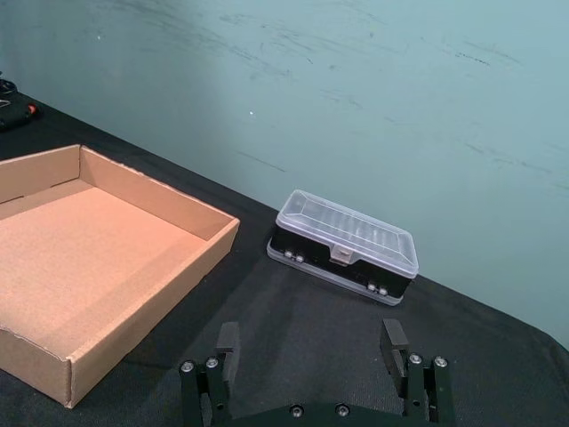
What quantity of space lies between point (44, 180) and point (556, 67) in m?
0.70

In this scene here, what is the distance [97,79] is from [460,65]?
77.5cm

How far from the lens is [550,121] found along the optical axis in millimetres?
554

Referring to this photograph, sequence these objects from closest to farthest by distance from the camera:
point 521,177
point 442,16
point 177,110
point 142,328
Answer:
point 142,328 < point 442,16 < point 521,177 < point 177,110

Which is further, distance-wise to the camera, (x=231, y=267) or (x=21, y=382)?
(x=231, y=267)

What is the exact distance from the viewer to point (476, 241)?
665 millimetres

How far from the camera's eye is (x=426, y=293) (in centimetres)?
41.6

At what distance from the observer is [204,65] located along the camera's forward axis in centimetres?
71.7

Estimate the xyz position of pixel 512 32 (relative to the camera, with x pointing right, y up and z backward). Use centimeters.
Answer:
(34.9, 27.8, -53.0)

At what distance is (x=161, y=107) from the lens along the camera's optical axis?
789 mm

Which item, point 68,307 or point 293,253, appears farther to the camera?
point 293,253

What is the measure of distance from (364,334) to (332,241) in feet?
0.30

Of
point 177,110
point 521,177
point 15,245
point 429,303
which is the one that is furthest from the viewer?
point 177,110

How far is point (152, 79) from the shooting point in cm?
77.1

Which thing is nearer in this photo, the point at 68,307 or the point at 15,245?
the point at 68,307

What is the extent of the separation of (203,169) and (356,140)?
1.171 feet

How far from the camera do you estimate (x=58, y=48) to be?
82.7 cm

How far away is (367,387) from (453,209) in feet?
1.58

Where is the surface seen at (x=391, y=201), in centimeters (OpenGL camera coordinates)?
(21.3, 2.5, -69.2)

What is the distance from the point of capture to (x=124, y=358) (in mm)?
230

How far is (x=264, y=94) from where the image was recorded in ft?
2.29

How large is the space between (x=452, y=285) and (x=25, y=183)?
0.73 meters

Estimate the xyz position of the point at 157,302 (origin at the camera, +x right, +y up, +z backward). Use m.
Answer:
(-0.087, -0.061, -0.241)
